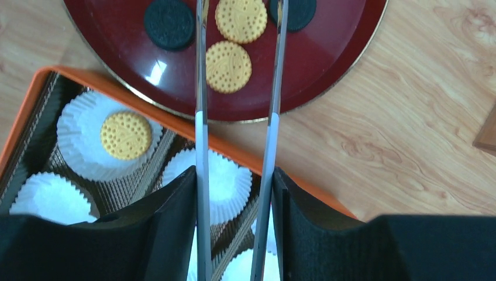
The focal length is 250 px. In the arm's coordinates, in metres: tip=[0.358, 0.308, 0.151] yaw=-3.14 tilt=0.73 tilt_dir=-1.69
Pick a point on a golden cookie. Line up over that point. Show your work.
Golden cookie: pixel (126, 129)
Going straight down, the gripper lands at: (229, 146)
Error right in the image ≈ -0.098 m
Error up in the image ≈ 0.015 m
Image right, in the arm's axes = (cos(yaw), sin(yaw)) = (cos(-3.14), sin(-3.14)) = (-1.000, -0.002)
Image up, in the arm's axes = (-sin(yaw), cos(yaw)) = (0.002, -1.000)
Move = error right × image right + error up × image up = -0.098 × (-1.000, -0.002) + 0.015 × (0.002, -1.000) = (0.098, -0.015) m
Target = tip + move = (0.358, 0.308) + (0.098, -0.015) = (0.456, 0.293) m
Distance to move = √(0.098² + (-0.015)²) = 0.099 m
Lined up before the move (within 0.02 m)? 0.099 ≥ 0.02, so no
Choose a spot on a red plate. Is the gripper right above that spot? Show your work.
Red plate: pixel (324, 49)
Going straight down, the gripper lands at: (229, 146)
Error right in the image ≈ 0.102 m
Error up in the image ≈ 0.097 m
Image right, in the arm's axes = (cos(yaw), sin(yaw)) = (cos(-3.14), sin(-3.14)) = (-1.000, -0.002)
Image up, in the arm's axes = (-sin(yaw), cos(yaw)) = (0.002, -1.000)
Move = error right × image right + error up × image up = 0.102 × (-1.000, -0.002) + 0.097 × (0.002, -1.000) = (-0.102, -0.097) m
Target = tip + move = (0.358, 0.308) + (-0.102, -0.097) = (0.256, 0.211) m
Distance to move = √((-0.102)² + (-0.097)²) = 0.141 m
Lined up (within 0.02 m)? 0.141 ≥ 0.02, so no
